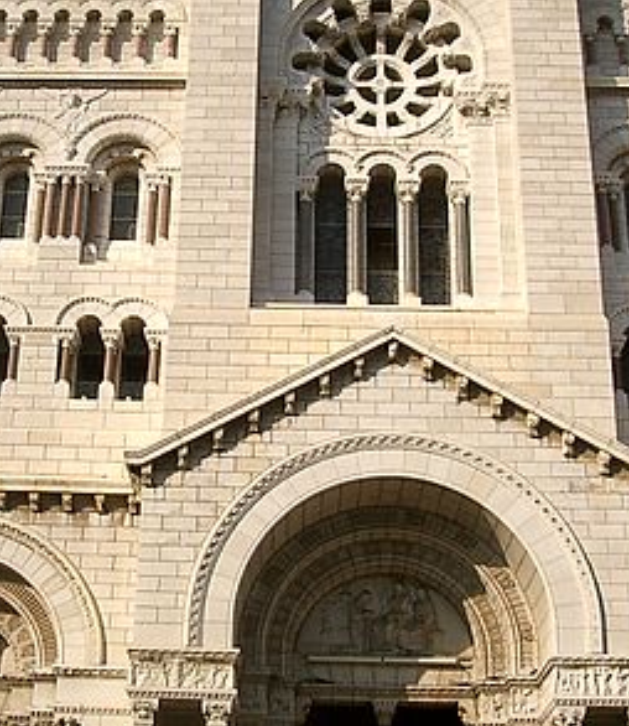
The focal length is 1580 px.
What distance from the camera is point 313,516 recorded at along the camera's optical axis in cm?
2597

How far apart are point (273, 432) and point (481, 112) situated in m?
8.47

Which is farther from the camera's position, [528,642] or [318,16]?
[318,16]

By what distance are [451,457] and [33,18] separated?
42.1 feet

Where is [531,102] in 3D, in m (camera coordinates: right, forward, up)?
(4.11, 29.87, 4.93)

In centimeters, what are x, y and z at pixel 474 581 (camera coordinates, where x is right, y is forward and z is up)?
(269, 2679, -366)

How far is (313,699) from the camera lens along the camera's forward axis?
26.5 m

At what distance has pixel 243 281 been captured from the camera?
28.1 meters

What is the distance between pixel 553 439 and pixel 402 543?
325 centimetres

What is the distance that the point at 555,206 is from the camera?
95.0 ft

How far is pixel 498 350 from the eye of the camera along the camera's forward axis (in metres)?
27.7

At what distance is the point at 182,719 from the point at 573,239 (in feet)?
36.1

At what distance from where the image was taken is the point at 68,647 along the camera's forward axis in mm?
26241

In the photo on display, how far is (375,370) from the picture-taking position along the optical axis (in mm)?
26088

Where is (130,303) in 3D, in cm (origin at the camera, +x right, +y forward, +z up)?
(-338, 2895, 109)

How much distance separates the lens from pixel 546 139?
29.5 meters

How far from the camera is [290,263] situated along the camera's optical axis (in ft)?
95.7

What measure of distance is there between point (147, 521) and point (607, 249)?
1041 cm

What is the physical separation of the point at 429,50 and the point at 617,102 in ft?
12.6

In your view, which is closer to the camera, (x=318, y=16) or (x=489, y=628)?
(x=489, y=628)
